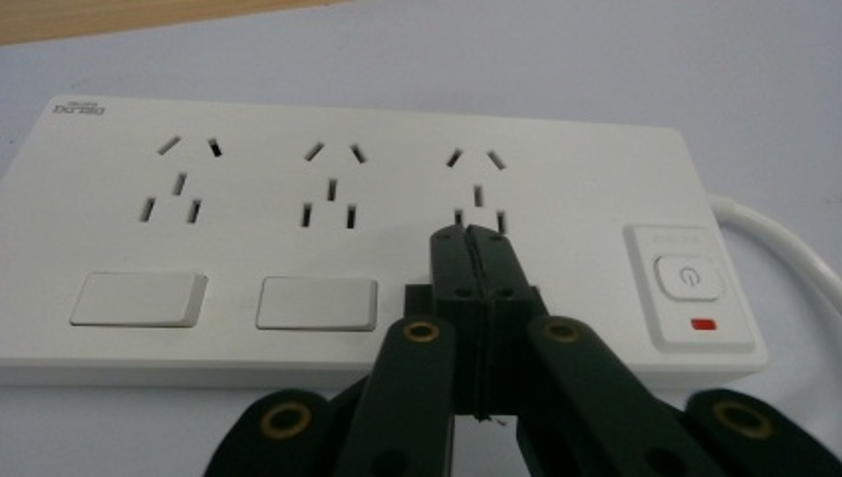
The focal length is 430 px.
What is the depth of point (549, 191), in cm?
13.5
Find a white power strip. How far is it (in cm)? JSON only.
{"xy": [217, 227], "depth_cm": 11.9}
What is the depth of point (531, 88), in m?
0.20
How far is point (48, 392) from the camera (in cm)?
11.9
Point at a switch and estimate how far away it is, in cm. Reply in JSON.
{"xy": [147, 301], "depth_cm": 10.6}
